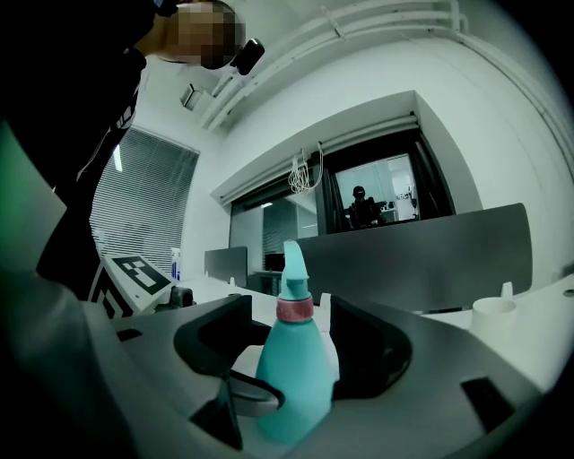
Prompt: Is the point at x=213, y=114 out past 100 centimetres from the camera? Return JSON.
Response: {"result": true}

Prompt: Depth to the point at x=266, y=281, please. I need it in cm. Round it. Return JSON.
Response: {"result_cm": 134}

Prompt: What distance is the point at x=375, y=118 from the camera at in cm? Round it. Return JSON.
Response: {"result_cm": 63}

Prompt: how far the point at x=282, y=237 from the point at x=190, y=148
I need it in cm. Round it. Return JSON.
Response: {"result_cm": 166}

